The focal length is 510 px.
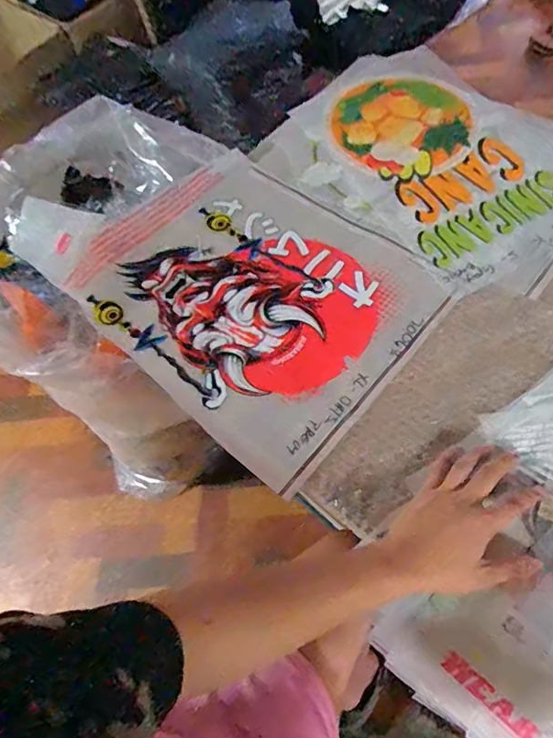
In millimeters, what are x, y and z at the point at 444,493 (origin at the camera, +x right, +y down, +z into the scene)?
(161, 119, 469)

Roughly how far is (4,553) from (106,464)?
29.2cm

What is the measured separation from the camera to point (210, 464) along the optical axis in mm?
1200

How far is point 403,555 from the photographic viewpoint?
0.43m

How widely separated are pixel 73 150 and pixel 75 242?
0.31 metres

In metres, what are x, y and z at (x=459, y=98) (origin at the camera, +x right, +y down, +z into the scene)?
(0.285, -0.414, 0.788)

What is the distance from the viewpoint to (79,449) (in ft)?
4.52

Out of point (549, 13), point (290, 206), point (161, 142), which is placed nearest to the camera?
point (290, 206)

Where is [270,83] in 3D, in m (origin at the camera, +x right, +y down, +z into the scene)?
(-0.012, -0.971, 1.825)

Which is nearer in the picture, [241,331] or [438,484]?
[438,484]

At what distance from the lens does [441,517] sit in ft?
1.47

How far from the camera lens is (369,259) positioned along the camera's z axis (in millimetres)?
664

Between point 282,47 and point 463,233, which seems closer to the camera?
point 463,233

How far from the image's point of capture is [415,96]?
80.7cm

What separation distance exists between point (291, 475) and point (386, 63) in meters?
0.72

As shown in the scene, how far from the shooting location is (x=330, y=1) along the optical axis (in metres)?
1.96

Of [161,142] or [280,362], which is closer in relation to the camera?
[280,362]

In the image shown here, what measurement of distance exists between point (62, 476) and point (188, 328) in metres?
0.87

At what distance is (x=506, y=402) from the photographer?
0.53 m

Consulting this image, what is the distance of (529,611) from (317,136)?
69.7cm

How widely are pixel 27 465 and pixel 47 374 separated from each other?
2.655 feet

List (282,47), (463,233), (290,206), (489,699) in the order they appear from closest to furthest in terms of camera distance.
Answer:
(489,699) < (463,233) < (290,206) < (282,47)

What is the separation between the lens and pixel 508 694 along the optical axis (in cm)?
41.7
